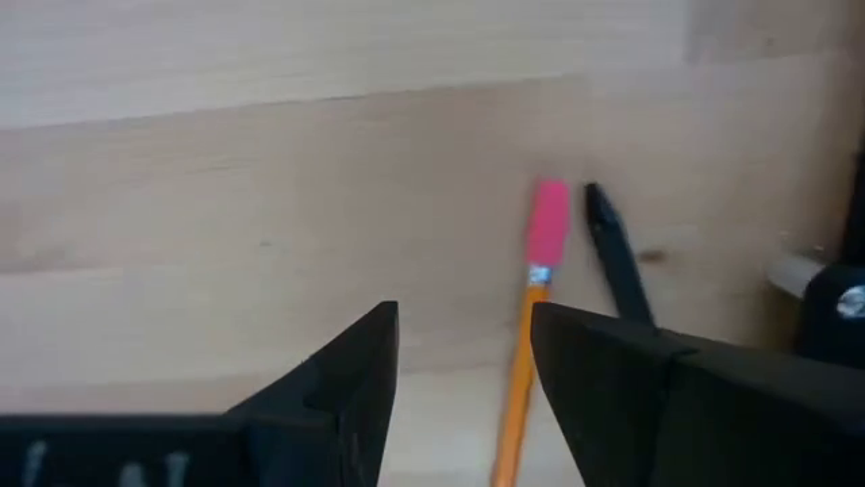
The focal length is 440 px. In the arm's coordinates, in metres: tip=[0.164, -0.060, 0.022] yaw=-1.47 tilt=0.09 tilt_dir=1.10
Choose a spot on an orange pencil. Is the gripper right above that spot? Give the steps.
Orange pencil: pixel (550, 211)
Where the gripper would land: (470, 267)
Offset right in the picture ≈ 0.023 m
Offset up in the picture ≈ 0.019 m
Picture right, in the arm's axes = (cos(yaw), sin(yaw)) = (cos(-1.47), sin(-1.47)) = (0.101, -0.995)
Picture up, in the arm's axes = (-sin(yaw), cos(yaw)) = (0.995, 0.101)
Move = offset right × picture right + offset up × picture up = 0.023 × (0.101, -0.995) + 0.019 × (0.995, 0.101) = (0.021, -0.021) m
Target = tip + move = (0.164, -0.060) + (0.021, -0.021) = (0.185, -0.081) m
Length of the move = √(0.021² + (-0.021)²) = 0.030 m
Lined up (within 0.02 m)? 0.030 ≥ 0.02, so no
